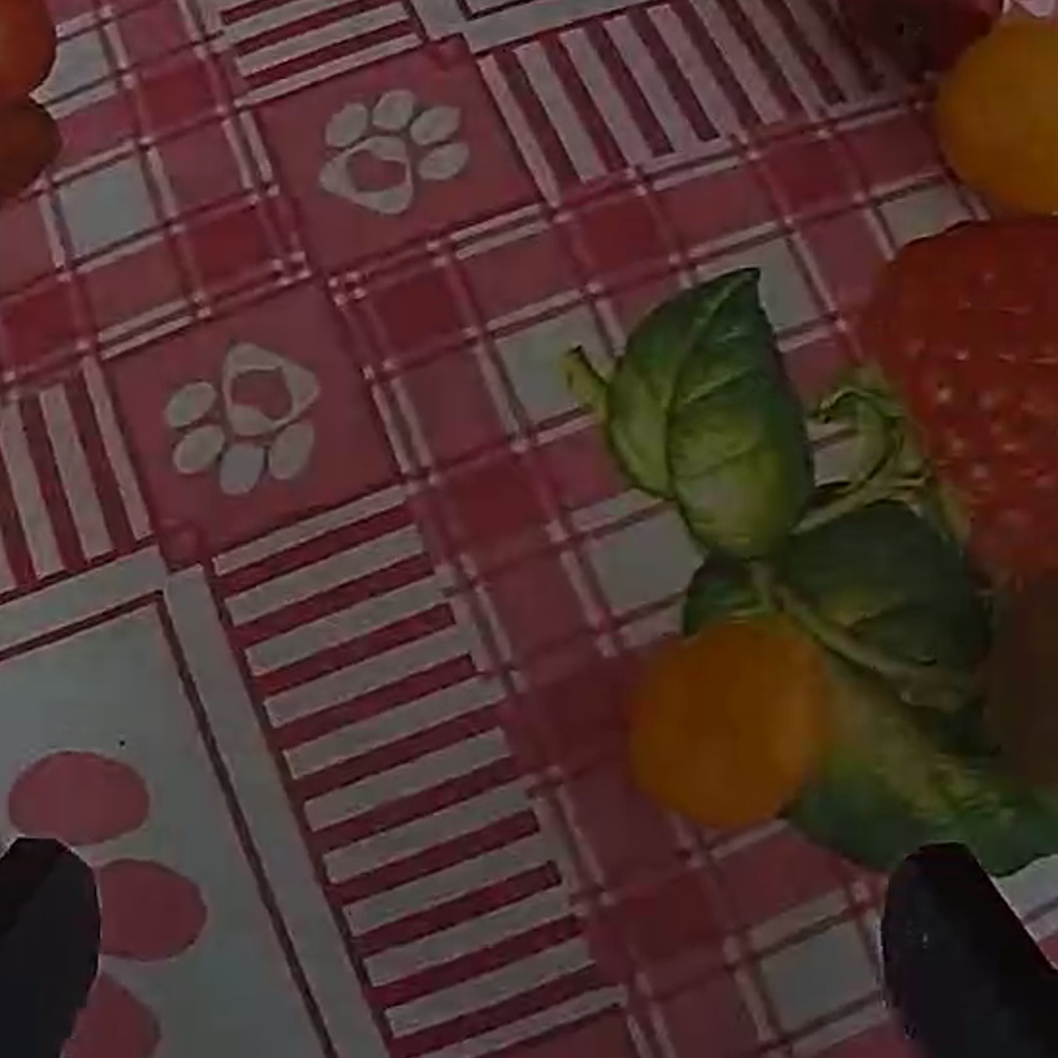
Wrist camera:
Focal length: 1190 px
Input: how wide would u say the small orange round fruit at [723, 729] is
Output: approximately 2.0 centimeters
